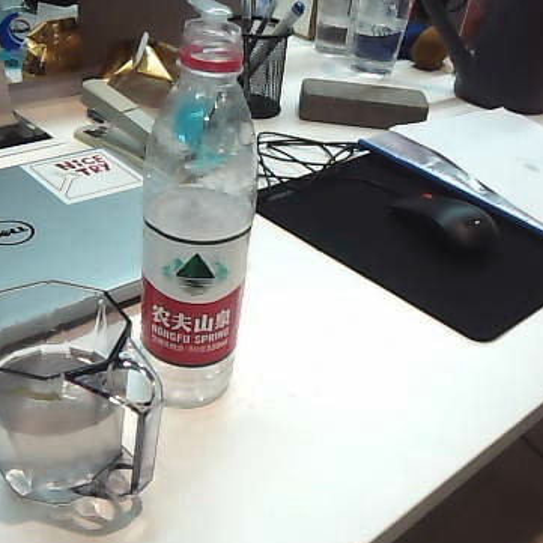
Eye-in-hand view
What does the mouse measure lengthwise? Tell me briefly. My estimate is 0.106 m.
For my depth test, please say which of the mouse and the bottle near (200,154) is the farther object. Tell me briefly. The mouse is further away.
